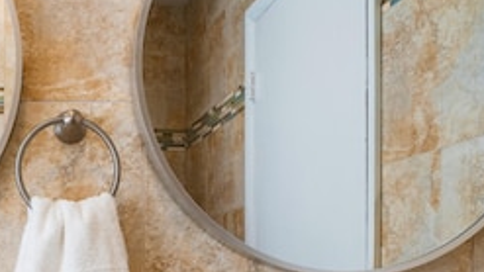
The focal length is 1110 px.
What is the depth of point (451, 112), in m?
1.58
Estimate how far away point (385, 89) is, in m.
1.57
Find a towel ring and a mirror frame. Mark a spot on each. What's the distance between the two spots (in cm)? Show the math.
Towel ring: at (65, 134), depth ≈ 158.4 cm
Mirror frame: at (200, 210), depth ≈ 157.4 cm
Gap in the image plane ≈ 22.0 cm
Depth gap = 158.4 - 157.4 = 1.0 cm
Total distance = √(gap in the image plane² + depth gap²) = √(22.0² + 1.0²) = 22.0 cm
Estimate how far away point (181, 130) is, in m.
1.57
